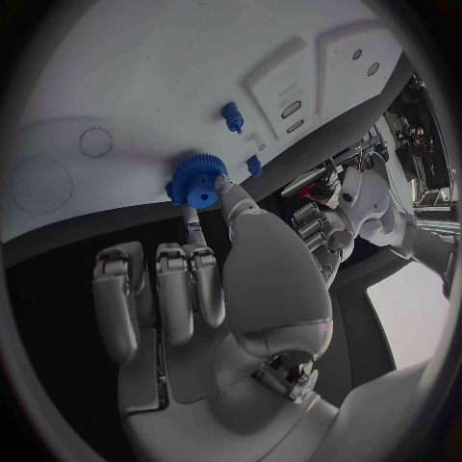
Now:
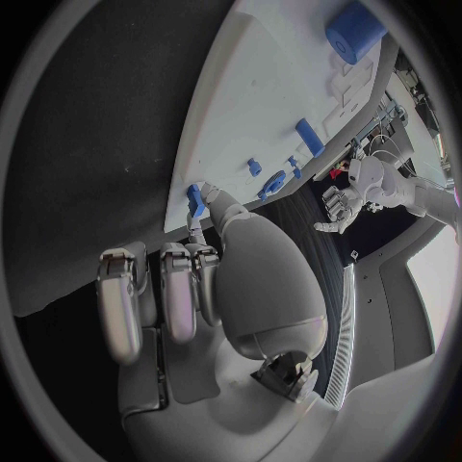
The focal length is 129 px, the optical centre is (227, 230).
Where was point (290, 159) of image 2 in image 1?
[225, 109]
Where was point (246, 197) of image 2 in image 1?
[135, 192]
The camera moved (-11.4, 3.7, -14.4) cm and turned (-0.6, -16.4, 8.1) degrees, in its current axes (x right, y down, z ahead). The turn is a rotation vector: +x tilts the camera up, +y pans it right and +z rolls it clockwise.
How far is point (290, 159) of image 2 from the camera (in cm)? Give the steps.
In image 1: (225, 109)
Lens distortion: too large to triangulate
Estimated depth ≈ 22.6 cm
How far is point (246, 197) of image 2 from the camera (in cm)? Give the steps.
In image 1: (135, 192)
Lens distortion: too large to triangulate
Estimated depth ≈ 29.0 cm
